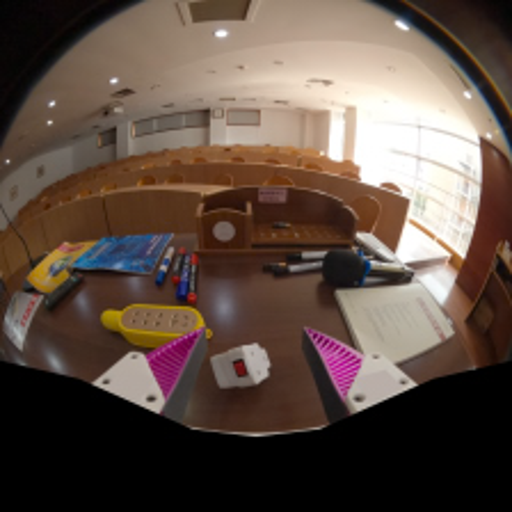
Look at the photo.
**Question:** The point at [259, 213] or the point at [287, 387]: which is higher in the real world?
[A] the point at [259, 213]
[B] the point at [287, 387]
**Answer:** A

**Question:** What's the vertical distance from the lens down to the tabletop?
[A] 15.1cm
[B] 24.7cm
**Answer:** B

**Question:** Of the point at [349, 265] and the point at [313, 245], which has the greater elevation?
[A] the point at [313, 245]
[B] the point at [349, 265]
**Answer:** B

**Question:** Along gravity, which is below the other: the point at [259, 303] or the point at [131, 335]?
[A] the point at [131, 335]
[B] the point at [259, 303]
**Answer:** B

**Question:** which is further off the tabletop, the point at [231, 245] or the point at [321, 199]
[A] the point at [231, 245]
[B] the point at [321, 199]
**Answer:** B

